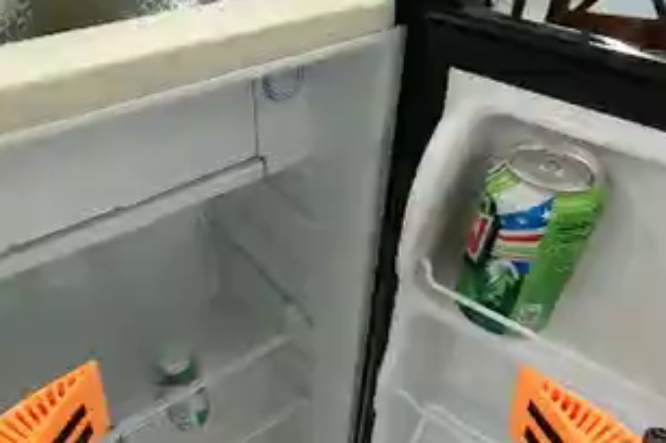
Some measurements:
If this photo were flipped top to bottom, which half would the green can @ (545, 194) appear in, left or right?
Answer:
Right
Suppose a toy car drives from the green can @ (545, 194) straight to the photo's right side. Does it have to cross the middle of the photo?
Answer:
No
